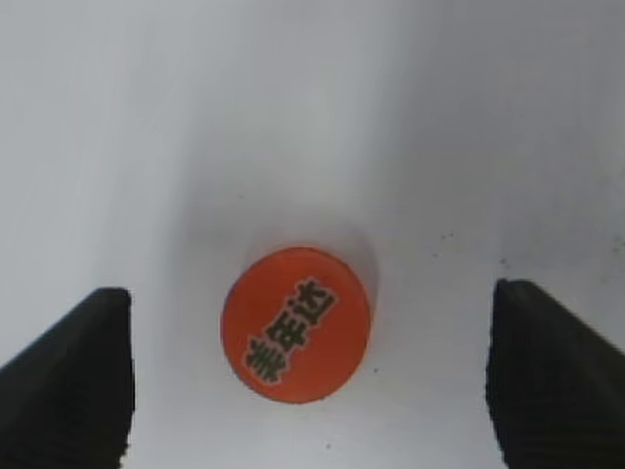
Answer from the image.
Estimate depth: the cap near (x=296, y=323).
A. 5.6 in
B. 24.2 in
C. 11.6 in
A. 5.6 in
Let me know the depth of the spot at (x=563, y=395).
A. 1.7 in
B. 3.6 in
B. 3.6 in
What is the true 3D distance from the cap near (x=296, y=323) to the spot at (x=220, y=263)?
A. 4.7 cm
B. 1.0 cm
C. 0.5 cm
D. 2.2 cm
D. 2.2 cm
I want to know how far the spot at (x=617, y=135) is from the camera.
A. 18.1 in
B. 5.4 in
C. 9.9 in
B. 5.4 in
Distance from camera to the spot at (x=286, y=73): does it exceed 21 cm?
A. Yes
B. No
B. No
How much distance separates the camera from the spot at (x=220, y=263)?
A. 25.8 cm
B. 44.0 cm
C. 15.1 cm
C. 15.1 cm
